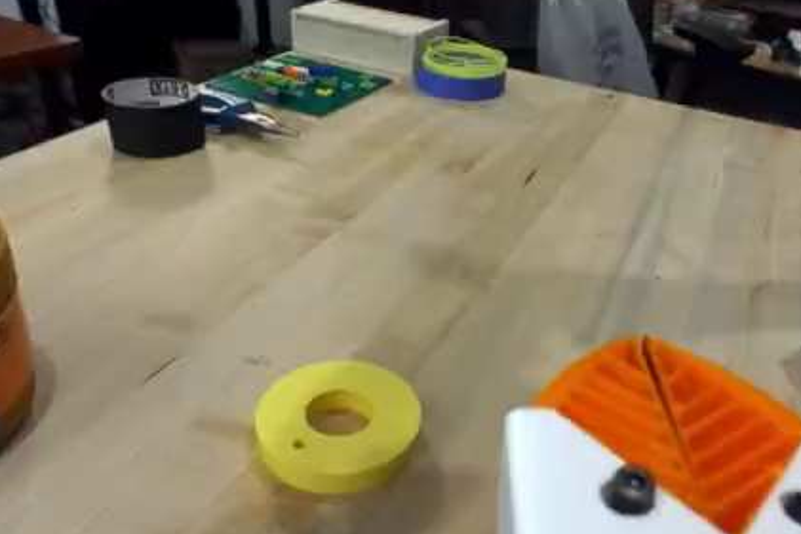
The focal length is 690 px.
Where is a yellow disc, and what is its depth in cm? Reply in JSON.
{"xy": [320, 462], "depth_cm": 34.6}
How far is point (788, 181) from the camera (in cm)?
75.3
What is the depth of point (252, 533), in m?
0.327
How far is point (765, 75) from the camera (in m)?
1.774
